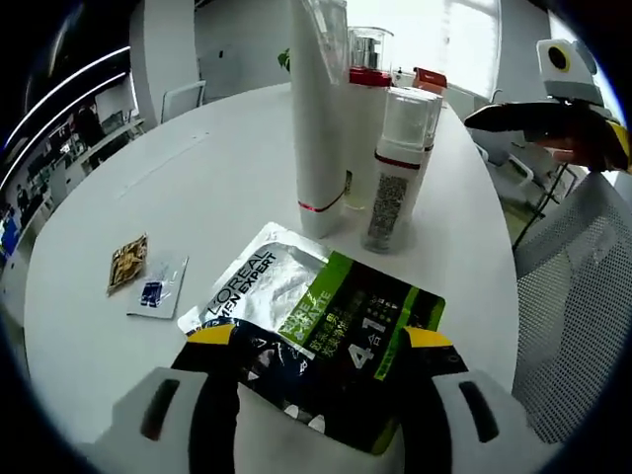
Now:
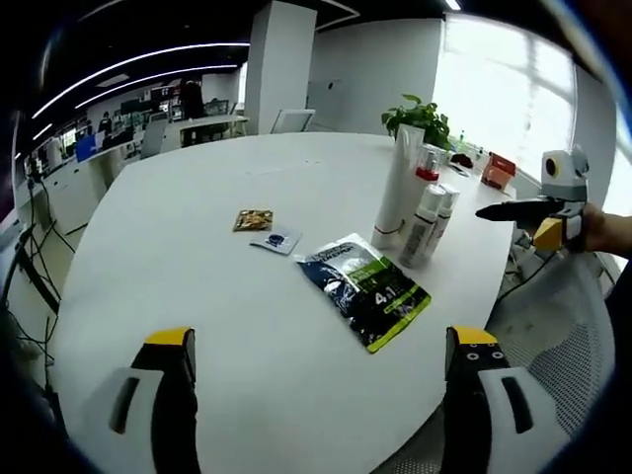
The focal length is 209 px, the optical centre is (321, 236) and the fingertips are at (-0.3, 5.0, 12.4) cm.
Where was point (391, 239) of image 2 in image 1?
[336, 211]
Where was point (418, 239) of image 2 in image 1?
[395, 204]
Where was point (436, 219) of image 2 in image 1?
[423, 156]
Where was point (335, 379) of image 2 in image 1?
out of view
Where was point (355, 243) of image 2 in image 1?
[276, 243]
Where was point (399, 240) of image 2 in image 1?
[350, 208]
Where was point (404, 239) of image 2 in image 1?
[363, 208]
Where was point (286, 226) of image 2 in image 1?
[164, 254]
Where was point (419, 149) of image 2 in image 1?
[343, 36]
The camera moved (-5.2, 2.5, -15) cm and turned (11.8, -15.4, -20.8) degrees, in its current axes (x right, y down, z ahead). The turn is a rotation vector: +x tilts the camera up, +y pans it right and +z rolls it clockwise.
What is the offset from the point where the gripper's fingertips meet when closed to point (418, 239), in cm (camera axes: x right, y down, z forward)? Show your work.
Same point in image 1: (395, 204)
Lens distortion: small
With the camera's turn undone = (395, 204) rotated by (-11.8, 15.4, 20.8) degrees = (466, 289)
Disparity in y = 289 − 239 = 50 px
Pixels from centre = 289 − 236 = 53 px
Depth = (focal length × move down − pixels from centre × move ahead) / disparity = (209 × 2.5 − 53 × (-15)) / 50 = (522.5 − (-795)) / 50 = 1317.5 / 50 = 26.4 cm
Right of the camera ≈ 13.2 cm
Down from the camera ≈ 0.4 cm
Offset = (right, down, depth) − fingertips = (13.2, 0.4, 26.4) − (-0.3, 5.0, 12.4) = (13.5, -4.6, 14.0) cm
If I closed now, would that point be between the fingertips? no
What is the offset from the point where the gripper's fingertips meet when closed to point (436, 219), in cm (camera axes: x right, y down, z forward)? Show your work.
Same point in image 1: (423, 156)
Lens distortion: too large to triangulate
Depth ≈ 26.3 cm
Right of the camera ≈ 16.4 cm
Down from the camera ≈ -2.4 cm
Offset = (right, down, depth) − fingertips = (16.4, -2.4, 26.3) − (-0.3, 5.0, 12.4) = (16.7, -7.4, 13.9) cm
If I closed now, would that point be between the fingertips? no
